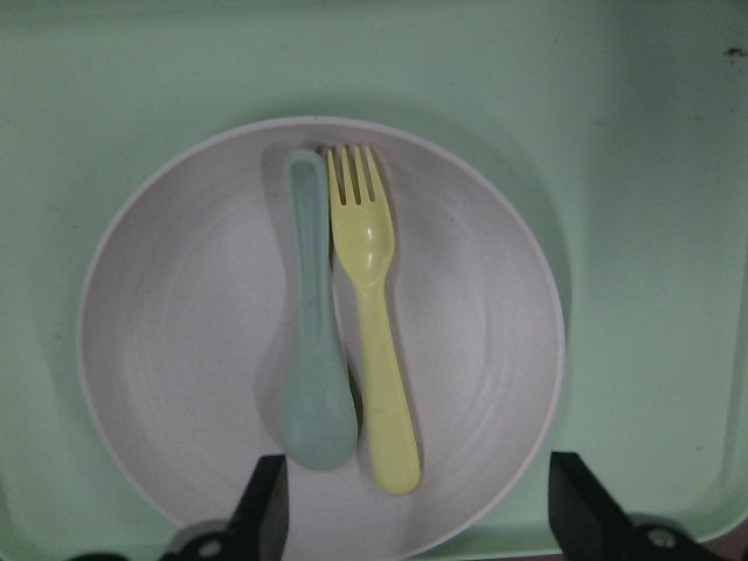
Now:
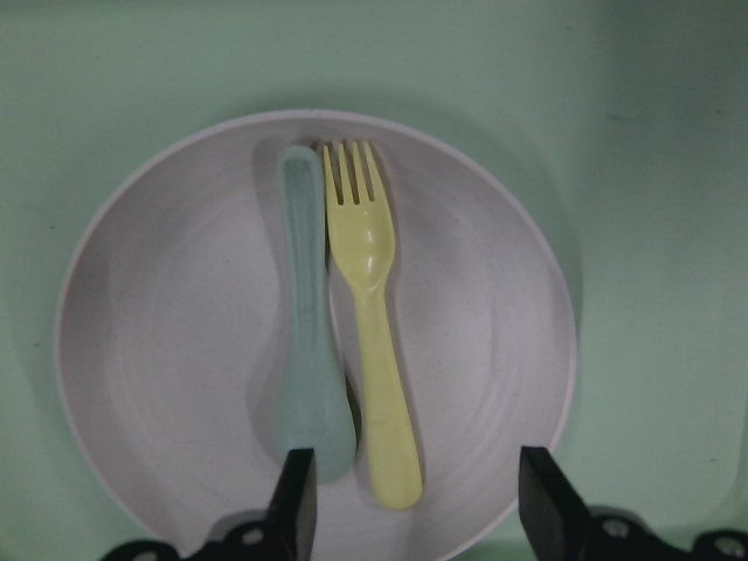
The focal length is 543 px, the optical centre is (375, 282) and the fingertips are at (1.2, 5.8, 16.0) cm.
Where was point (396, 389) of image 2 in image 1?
[395, 379]
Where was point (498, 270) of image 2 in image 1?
[491, 266]
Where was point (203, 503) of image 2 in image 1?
[214, 487]
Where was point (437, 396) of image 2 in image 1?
[434, 386]
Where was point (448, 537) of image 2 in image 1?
[445, 520]
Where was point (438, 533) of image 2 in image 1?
[436, 517]
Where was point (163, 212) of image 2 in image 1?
[177, 212]
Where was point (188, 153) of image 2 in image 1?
[202, 157]
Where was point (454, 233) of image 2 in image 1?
[449, 231]
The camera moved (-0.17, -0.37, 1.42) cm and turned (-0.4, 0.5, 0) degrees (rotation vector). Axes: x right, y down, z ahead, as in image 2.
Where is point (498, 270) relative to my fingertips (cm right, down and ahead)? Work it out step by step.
In image 1: (491, 266)
Lens distortion: small
Without the rotation = (491, 266) rotated by (0.4, -0.5, 0) degrees = (486, 262)
Parallax in x = 486 − 498 = -12 px
Pixels from centre = 486 − 375 = 111 px
Depth = (focal length × move right − pixels from centre × move ahead) / parallax = (543 × (-0.17) − 111 × 1.42) / (-12) = (-92.31 − 157.62) / (-12) = -249.93 / (-12) = 20.8 cm
Right of the camera = (x − centre x) × depth / focal length = (498 − 375) × 20.8 / 543 = 4.7 cm
Down from the camera = (y − centre y) × depth / focal length = (270 − 282) × 20.8 / 543 = -0.5 cm
Offset = (right, down, depth) − fingertips = (4.7, -0.5, 20.8) − (1.2, 5.8, 16.0) = (3.5, -6.3, 4.8) cm
If I closed now, would that point be between the fingertips? no
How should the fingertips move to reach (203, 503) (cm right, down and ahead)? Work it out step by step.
In image 1: (214, 487)
Lens distortion: small
Without the rotation = (214, 487) rotated by (0.4, -0.5, 0) degrees = (209, 483)
Parallax in y = 483 − 503 = -20 px
Pixels from centre = 483 − 282 = 201 px
Depth = (focal length × move down − pixels from centre × move ahead) / parallax = (543 × (-0.37) − 201 × 1.42) / (-20) = (-200.91 − 285.42) / (-20) = -486.33 / (-20) = 24.3 cm
Right of the camera = (x − centre x) × depth / focal length = (203 − 375) × 24.3 / 543 = -7.7 cm
Down from the camera = (y − centre y) × depth / focal length = (503 − 282) × 24.3 / 543 = 9.9 cm
Offset = (right, down, depth) − fingertips = (-7.7, 9.9, 24.3) − (1.2, 5.8, 16.0) = (-8.9, 4.1, 8.3) cm
If I closed now, would that point be between the fingertips? no
